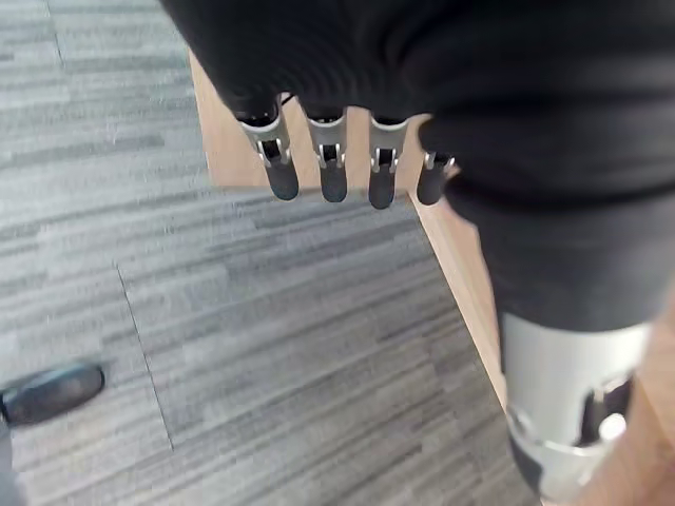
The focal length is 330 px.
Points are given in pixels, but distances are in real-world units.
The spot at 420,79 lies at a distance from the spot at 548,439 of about 8.5 centimeters.
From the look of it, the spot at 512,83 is 4.9 centimeters from the camera.
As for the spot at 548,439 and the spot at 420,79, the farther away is the spot at 548,439.
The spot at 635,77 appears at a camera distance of 4.5 centimeters.
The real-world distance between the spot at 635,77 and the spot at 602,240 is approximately 2.4 centimeters.
